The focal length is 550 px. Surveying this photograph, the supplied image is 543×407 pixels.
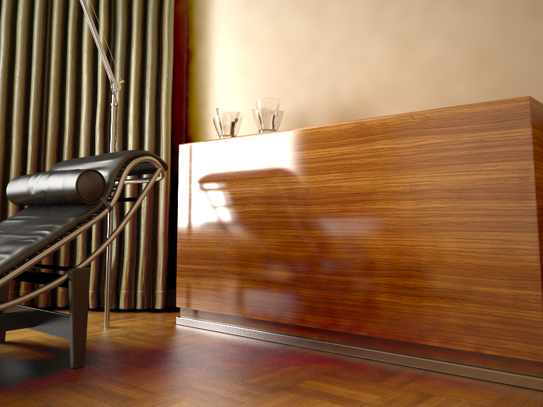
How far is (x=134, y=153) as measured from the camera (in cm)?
219

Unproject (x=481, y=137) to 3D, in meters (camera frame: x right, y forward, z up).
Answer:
(0.70, 1.82, 0.22)

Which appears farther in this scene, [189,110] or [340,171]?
[189,110]

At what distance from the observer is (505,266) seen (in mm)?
1771

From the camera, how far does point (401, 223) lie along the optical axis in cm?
200

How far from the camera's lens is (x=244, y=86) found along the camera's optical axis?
3.11m

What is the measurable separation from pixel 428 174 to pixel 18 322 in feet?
5.28

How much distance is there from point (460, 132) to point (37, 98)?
7.94 feet

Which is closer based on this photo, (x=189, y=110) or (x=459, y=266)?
(x=459, y=266)

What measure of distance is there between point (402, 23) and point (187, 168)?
1.24m

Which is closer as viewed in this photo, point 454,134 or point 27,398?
point 27,398

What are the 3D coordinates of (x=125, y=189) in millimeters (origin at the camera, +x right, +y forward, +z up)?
(-841, 3164, 83)

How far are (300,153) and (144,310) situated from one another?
4.83 ft

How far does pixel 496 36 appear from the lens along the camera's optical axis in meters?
2.22

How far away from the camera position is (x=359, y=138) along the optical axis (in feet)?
6.94

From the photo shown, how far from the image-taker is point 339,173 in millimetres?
2169

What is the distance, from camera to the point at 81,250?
10.4ft

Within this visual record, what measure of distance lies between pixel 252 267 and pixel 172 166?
122 cm

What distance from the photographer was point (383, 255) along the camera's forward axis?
204 cm

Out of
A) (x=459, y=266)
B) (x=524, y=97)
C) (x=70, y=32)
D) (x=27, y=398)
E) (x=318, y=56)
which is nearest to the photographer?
(x=27, y=398)

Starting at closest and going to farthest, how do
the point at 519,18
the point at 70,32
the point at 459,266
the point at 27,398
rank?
1. the point at 27,398
2. the point at 459,266
3. the point at 519,18
4. the point at 70,32

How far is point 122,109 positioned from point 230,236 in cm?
118

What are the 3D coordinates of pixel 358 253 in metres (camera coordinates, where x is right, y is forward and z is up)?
(0.33, 2.11, -0.19)
